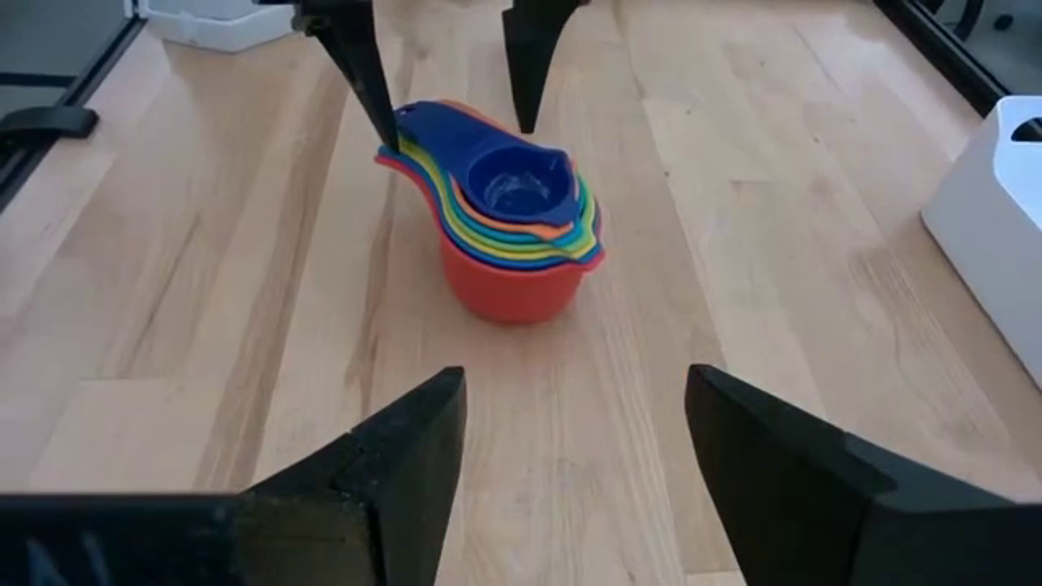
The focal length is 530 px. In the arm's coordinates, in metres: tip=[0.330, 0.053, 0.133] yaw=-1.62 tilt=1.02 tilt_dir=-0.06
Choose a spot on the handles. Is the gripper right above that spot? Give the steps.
Handles: pixel (407, 132)
Going straight down, the gripper lands at: (543, 552)
Error right in the image ≈ -0.071 m
Error up in the image ≈ 0.188 m
Image right, in the arm's axes = (cos(yaw), sin(yaw)) = (cos(-1.62), sin(-1.62)) = (-0.049, -0.999)
Image up, in the arm's axes = (-sin(yaw), cos(yaw)) = (0.999, -0.049)
Move = error right · image right + error up · image up = -0.071 · (-0.049, -0.999) + 0.188 · (0.999, -0.049) = (0.191, 0.062) m
New position = tip + move = (0.330, 0.053) + (0.191, 0.062) = (0.521, 0.115) m
Distance to move = √(0.191² + 0.062²) = 0.201 m
Lined up (within 0.02 m)? 0.201 ≥ 0.02, so no
